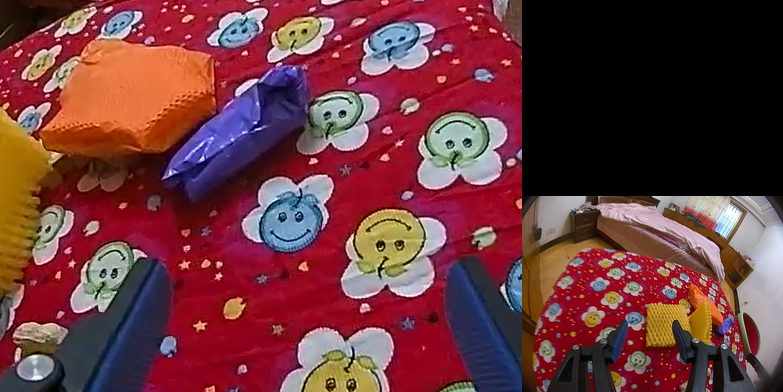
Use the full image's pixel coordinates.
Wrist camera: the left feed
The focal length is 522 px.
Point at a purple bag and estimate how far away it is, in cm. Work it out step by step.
Position in the image: (241, 129)
Edges: (164, 184), (308, 85)
Apparent span = √((308 - 164)² + (184 - 85)²) = 175 px
Actual span ≈ 7.4 cm
Depth = focal length · actual span / apparent span = 522 · 7.4 / 175 = 22.1 cm
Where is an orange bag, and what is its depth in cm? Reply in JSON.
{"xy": [134, 100], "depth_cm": 24.4}
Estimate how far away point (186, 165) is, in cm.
21.5
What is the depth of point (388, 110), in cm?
23.0
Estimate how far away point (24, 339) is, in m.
0.192
